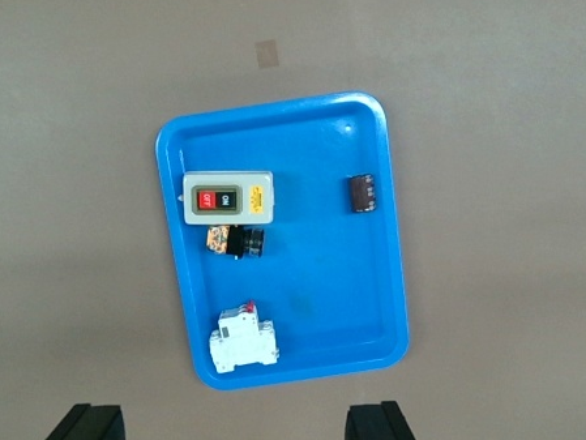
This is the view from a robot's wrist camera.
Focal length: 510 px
> If I'm looking through this camera, how far away is the spot at pixel [72, 432] in metres? A rough figure will do. Tell me briefly.
Somewhere near 0.17m.
> For this image, determine the depth of the spot at pixel [323, 93]. Use metres. A rough figure will do. Tell me briefly.
Its depth is about 0.60m.
> Tell me the distance from the viewpoint to the spot at pixel [261, 149]. Use metres. A rough figure will do. Tell me briefly.
Looks like 0.60m.
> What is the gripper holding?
The gripper isn't holding anything.
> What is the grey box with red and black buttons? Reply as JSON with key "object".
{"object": "on/off push-button switch"}
> how far away is the blue tray at [394, 259] from the camera in this shot
Use metres. A rough figure will do. Tell me briefly.
0.60m, roughly.
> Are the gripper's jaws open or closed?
Wide open
